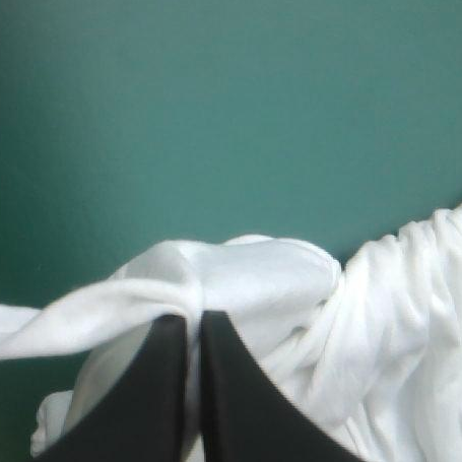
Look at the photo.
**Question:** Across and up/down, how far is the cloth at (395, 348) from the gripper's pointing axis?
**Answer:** right by 4.3in, down by 3.7in

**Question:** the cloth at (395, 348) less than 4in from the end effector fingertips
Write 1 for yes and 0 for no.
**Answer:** 0

